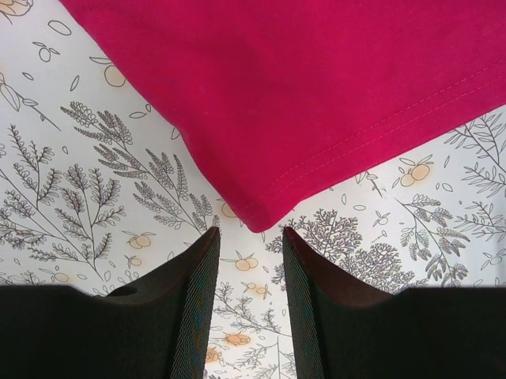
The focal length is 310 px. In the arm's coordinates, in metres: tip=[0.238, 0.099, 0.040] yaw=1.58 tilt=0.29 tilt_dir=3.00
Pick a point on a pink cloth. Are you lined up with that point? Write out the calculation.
Pink cloth: pixel (288, 98)
Spot straight below the gripper: (248, 200)
Gap right in the picture ≈ 0.020 m
Gap up in the picture ≈ 0.057 m
Picture right, in the arm's axes = (cos(yaw), sin(yaw)) = (cos(1.58), sin(1.58)) = (-0.009, 1.000)
Picture up, in the arm's axes = (-sin(yaw), cos(yaw)) = (-1.000, -0.009)
Move = gap right * picture right + gap up * picture up = 0.020 * (-0.009, 1.000) + 0.057 * (-1.000, -0.009) = (-0.057, 0.019) m
New position = tip + move = (0.238, 0.099) + (-0.057, 0.019) = (0.181, 0.118) m
Length of the move = sqrt((-0.057)^2 + 0.019^2) = 0.060 m
Lined up (within 0.02 m)? 0.060 >= 0.02, so no
